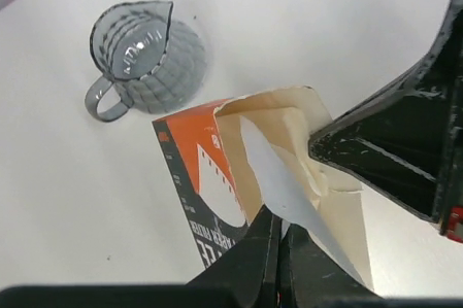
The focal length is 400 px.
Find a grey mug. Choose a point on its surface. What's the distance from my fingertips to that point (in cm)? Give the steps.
Where the fingertips would meet: pixel (278, 217), depth ~ 14.9 cm
Grey mug: pixel (125, 33), depth ~ 44.0 cm
Forward = object depth - fingertip depth = 44.0 - 14.9 = 29.1 cm
Right of the fingertips ~ -16.7 cm
Down from the fingertips ~ -16.4 cm
Straight-line distance = sqrt(forward**2 + right**2 + down**2) = sqrt(29.1**2 + (-16.7)**2 + (-16.4)**2) = 37.3 cm
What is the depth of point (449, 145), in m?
0.16
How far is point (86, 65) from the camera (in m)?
0.48
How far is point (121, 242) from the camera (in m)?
0.46
